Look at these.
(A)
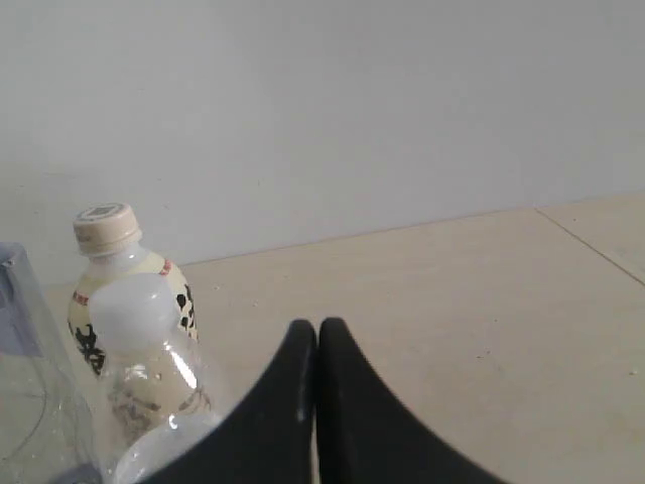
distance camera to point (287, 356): 9.7 cm
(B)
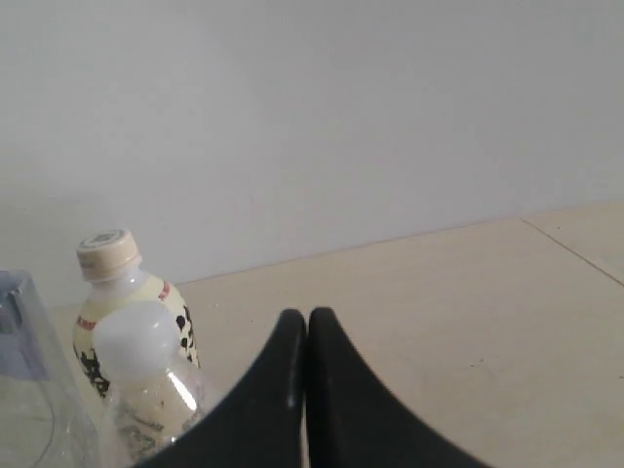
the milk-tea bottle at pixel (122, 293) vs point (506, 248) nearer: the milk-tea bottle at pixel (122, 293)
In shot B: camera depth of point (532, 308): 49.4 cm
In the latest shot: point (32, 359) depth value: 27.0 cm
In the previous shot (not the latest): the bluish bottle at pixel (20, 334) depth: 26.5 cm
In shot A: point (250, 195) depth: 65.8 cm
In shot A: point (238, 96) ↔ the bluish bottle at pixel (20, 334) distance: 39.8 cm
